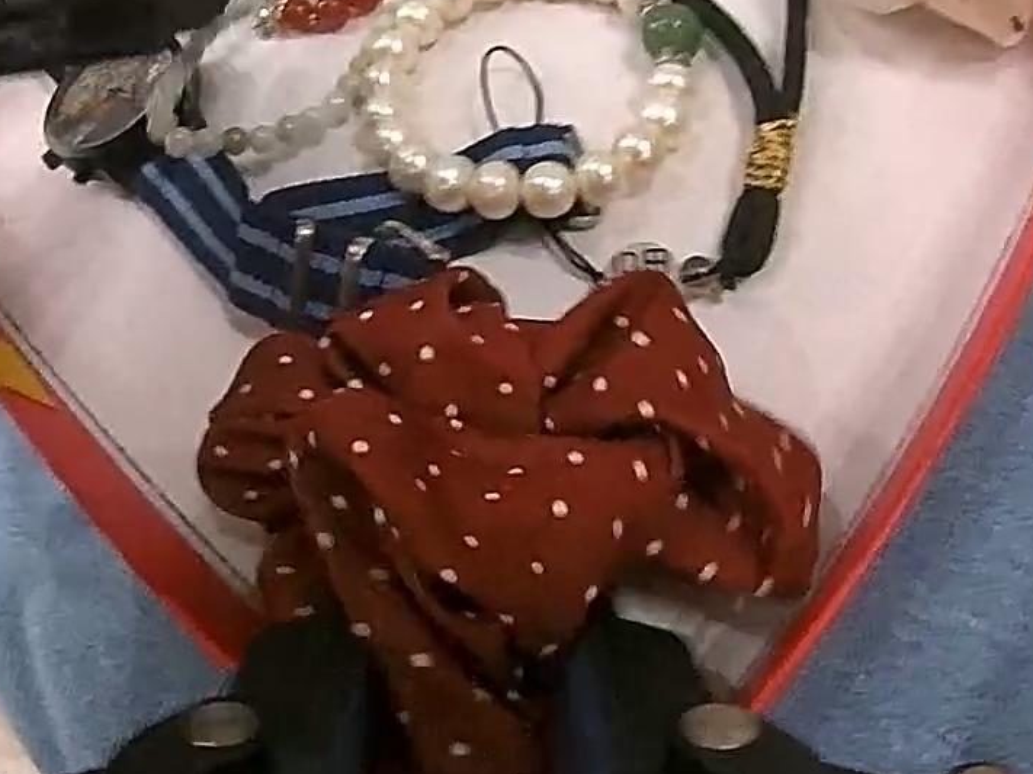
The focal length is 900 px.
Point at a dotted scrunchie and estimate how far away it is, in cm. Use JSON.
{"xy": [517, 468], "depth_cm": 10.2}
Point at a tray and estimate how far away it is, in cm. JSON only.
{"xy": [908, 167], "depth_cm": 14.1}
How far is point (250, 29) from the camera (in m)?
0.20
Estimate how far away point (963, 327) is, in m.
0.13
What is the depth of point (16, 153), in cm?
21.1
